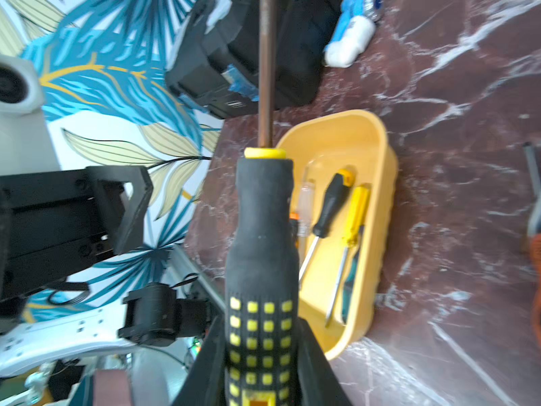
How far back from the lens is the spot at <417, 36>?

290 mm

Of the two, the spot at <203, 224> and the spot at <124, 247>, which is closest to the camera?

the spot at <124, 247>

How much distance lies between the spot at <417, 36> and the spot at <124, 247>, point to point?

389 mm

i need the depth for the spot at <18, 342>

343 mm

